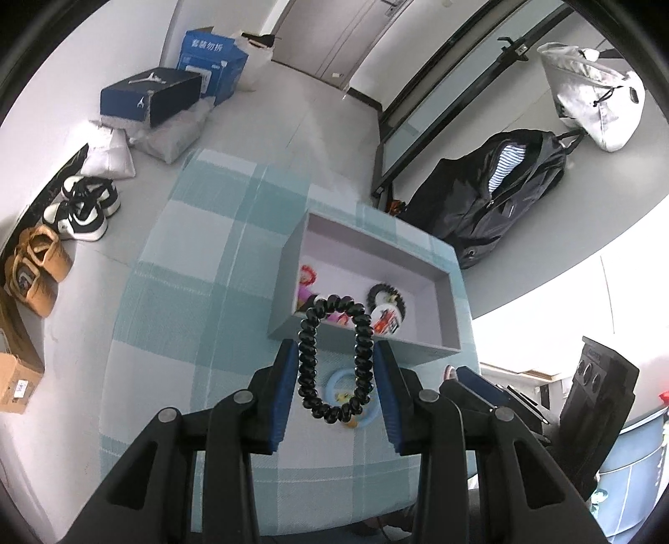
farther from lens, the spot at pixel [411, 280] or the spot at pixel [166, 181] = spot at pixel [166, 181]
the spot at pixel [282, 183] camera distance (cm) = 29.5
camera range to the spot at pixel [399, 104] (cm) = 162.2
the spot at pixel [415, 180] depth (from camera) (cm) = 94.1
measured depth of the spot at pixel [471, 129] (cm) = 69.7
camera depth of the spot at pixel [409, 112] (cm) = 120.4
